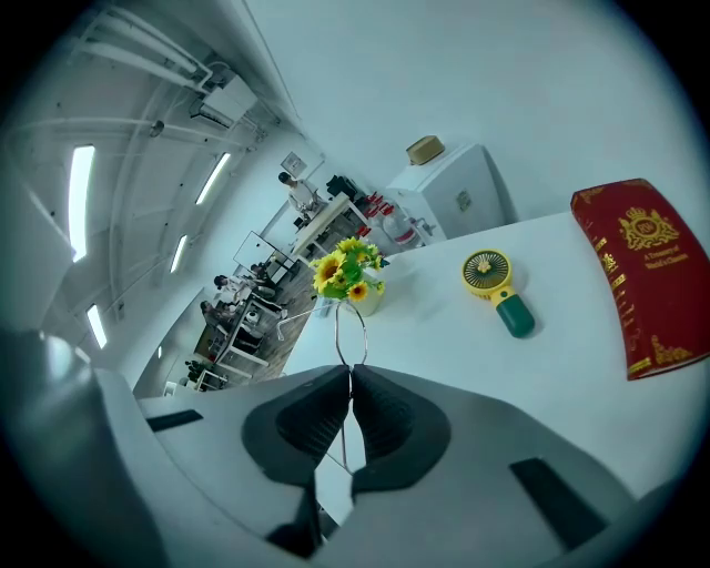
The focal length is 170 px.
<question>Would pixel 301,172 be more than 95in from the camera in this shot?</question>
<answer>yes</answer>
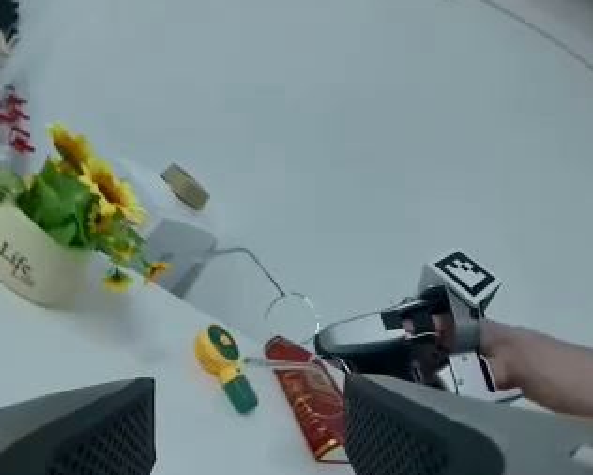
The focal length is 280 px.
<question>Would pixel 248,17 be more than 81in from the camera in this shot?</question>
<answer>no</answer>
